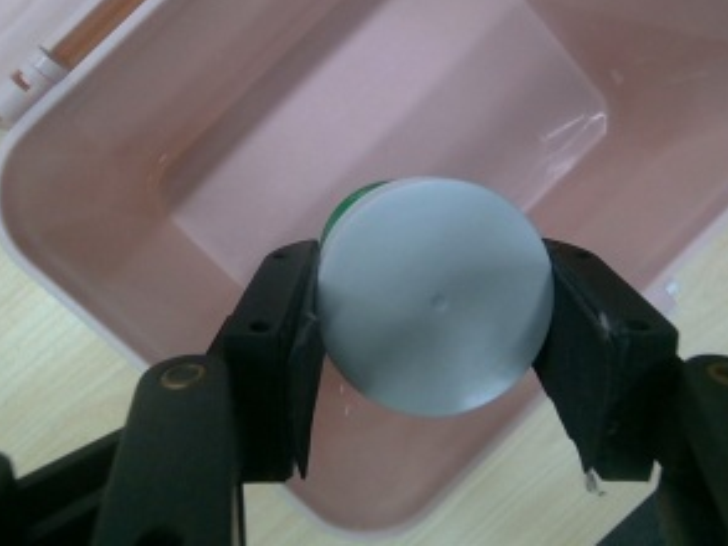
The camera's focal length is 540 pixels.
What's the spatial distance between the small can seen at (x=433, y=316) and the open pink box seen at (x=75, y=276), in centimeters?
I get 11.4 centimeters.
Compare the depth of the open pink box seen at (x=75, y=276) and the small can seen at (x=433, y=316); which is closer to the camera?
Should be the small can.
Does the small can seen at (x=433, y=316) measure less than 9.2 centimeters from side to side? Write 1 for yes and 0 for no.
1
